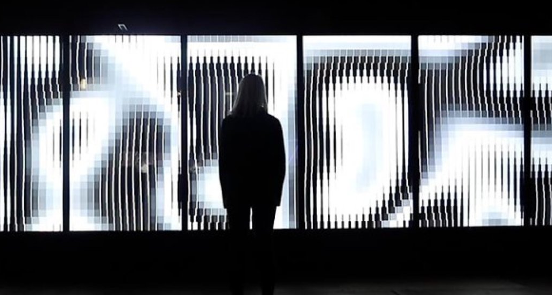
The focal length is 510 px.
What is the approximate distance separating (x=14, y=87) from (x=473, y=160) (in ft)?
16.8

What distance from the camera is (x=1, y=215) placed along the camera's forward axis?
527cm

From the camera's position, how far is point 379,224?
5782 mm

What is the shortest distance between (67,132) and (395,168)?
361 centimetres

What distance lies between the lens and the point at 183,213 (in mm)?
5470

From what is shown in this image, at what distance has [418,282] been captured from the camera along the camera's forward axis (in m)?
5.44

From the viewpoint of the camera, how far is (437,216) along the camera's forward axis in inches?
231

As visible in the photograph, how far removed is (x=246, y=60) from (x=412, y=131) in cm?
201

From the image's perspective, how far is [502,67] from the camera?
6015 mm

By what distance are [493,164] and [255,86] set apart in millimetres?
3297

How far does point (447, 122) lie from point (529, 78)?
1.03 metres

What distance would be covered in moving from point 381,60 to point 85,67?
3252 mm

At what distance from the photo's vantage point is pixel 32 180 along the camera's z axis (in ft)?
17.4

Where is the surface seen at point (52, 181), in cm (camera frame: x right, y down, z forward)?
(-242, 37, 532)

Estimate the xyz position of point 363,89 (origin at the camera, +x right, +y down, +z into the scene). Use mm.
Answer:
(952, -635, 5806)

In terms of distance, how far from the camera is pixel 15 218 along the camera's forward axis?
5.28m

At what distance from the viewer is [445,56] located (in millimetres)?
5980

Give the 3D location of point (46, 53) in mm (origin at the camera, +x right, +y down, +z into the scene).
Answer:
(-2511, -1034, 5442)
